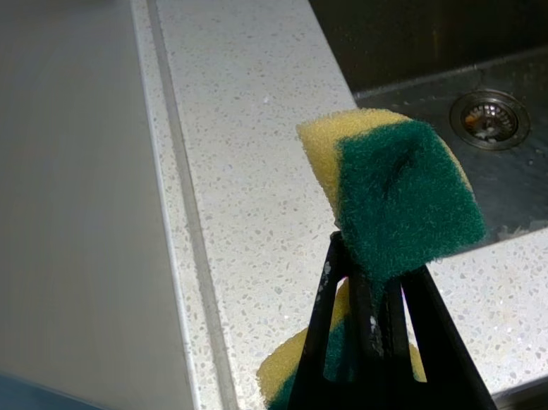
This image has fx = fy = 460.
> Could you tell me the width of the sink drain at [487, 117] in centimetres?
12
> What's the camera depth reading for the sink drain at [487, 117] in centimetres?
70
